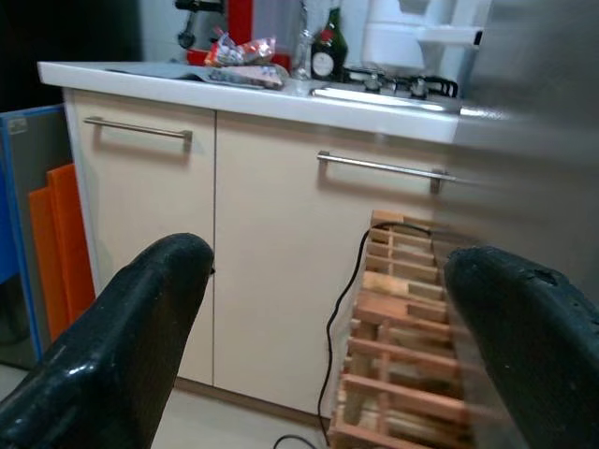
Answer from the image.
1. the depth at pixel (569, 406)?
1. 3.9 cm 2. 16.7 cm 3. 6.3 cm 4. 10.3 cm
3. 6.3 cm
2. What distance is pixel (322, 164) from the camera at?
1. 43.1 cm 2. 29.9 cm 3. 20.8 cm 4. 62.0 cm
4. 62.0 cm
3. Looking at this photo, what's the depth of pixel (384, 333)?
1. 25.1 cm 2. 35.2 cm
2. 35.2 cm
